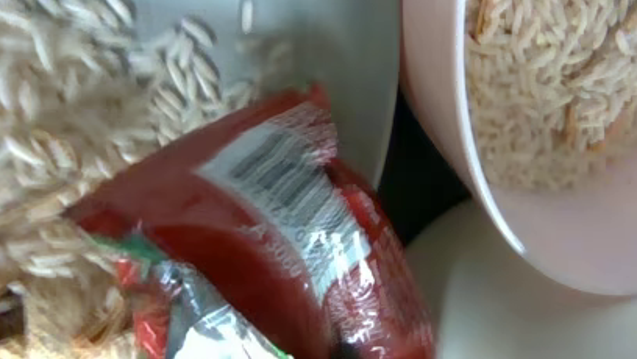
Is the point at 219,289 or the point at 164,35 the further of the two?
the point at 164,35

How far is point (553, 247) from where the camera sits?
0.340 ft

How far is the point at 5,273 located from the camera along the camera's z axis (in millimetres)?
94

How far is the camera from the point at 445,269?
0.127 metres

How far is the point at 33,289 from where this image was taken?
96mm

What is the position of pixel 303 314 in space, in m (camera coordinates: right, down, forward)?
(-0.002, 0.022, 0.082)

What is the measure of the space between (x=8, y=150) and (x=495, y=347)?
0.104 metres

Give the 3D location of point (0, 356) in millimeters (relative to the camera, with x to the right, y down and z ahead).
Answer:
(-61, 34, 97)

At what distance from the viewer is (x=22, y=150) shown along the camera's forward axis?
89 millimetres

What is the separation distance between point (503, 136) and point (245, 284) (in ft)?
0.240

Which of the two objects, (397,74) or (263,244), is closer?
(263,244)

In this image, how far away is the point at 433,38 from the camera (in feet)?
0.292

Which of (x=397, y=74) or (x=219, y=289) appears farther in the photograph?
(x=397, y=74)

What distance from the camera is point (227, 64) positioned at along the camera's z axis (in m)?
0.106

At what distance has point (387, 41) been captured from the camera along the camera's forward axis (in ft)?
0.359

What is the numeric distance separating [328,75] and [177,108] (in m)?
0.034

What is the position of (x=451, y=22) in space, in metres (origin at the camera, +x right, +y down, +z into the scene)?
(0.021, -0.025, 0.080)

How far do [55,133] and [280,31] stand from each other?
48mm

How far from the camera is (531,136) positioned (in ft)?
0.400
